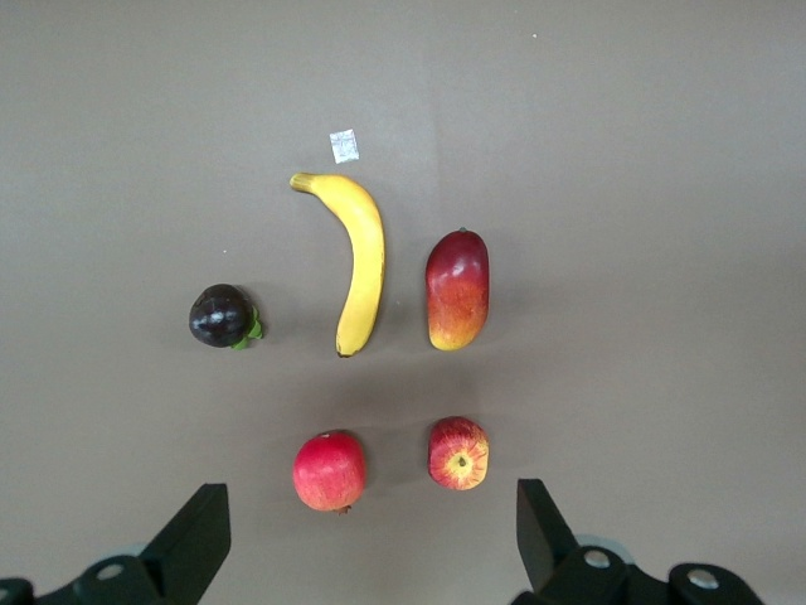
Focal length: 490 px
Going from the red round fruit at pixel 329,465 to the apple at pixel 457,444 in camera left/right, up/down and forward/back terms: 12.9 cm right, 2.1 cm up and 0.2 cm forward.
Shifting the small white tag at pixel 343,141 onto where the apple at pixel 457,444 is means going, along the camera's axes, 11.5 cm right, 30.4 cm down and 0.4 cm forward.
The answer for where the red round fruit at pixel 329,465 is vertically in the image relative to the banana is down.
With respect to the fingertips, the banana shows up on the left side of the frame.
